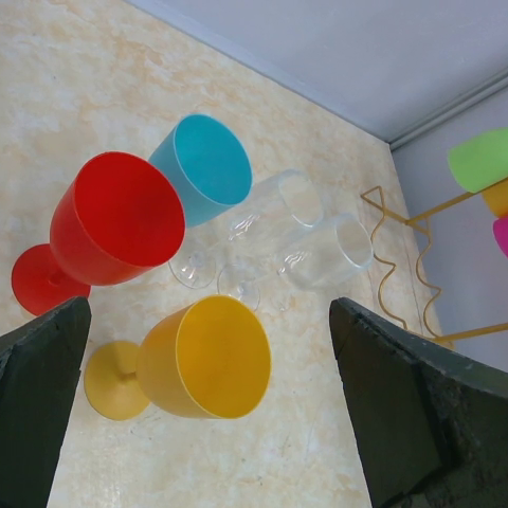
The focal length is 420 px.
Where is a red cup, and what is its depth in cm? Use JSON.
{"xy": [119, 224], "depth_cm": 32.9}
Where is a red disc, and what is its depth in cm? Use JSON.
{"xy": [40, 286], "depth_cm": 38.1}
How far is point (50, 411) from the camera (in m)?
0.114
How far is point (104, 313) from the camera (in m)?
0.414
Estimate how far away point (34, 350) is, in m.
0.104
